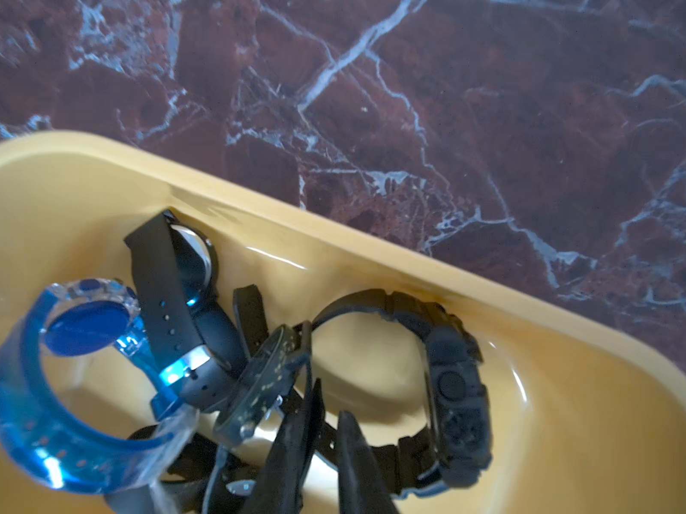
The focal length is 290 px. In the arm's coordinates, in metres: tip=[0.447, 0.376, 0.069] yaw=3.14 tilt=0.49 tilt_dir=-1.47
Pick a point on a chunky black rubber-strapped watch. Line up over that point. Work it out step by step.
Chunky black rubber-strapped watch: pixel (455, 391)
Spot straight below the gripper: (323, 372)
Offset right in the image: about 0.043 m
Offset up in the image: about 0.012 m (measured parallel to the ground, though from here the point appears below the landing spot)
Image right, in the arm's axes = (cos(yaw), sin(yaw)) = (cos(3.14), sin(3.14)) = (-1.000, 0.002)
Image up, in the arm's axes = (-sin(yaw), cos(yaw)) = (-0.002, -1.000)
Move = offset right * image right + offset up * image up = 0.043 * (-1.000, 0.002) + 0.012 * (-0.002, -1.000) = (-0.043, -0.012) m
Goal = tip + move = (0.447, 0.376) + (-0.043, -0.012) = (0.404, 0.364) m
Distance to move = sqrt((-0.043)^2 + (-0.012)^2) = 0.045 m
Lined up before the move (within 0.02 m)? 0.045 >= 0.02, so no
